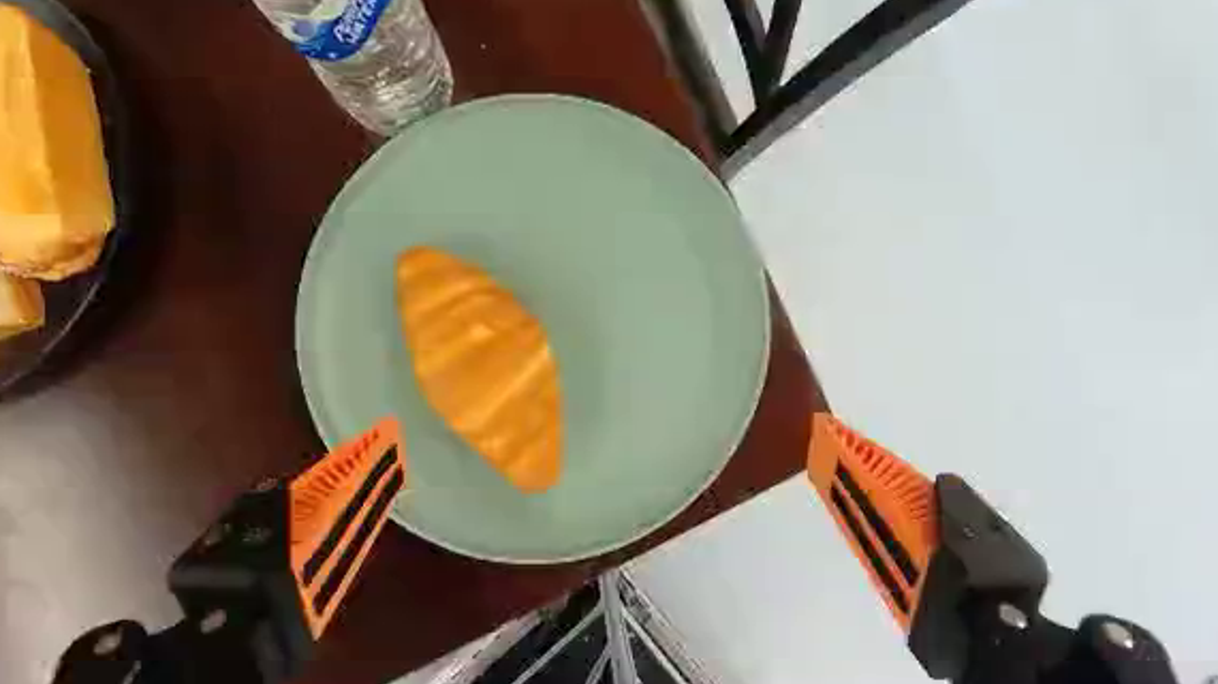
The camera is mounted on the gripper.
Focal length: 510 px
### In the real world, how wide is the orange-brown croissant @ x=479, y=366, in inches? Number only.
2.7

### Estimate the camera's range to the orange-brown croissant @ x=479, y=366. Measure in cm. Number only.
25.0

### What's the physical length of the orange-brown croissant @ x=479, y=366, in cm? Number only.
12.0

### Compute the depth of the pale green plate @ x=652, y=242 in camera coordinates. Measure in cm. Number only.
29.4

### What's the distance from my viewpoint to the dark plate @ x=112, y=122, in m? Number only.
0.278

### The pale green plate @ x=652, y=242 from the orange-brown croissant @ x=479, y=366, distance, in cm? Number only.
11.9

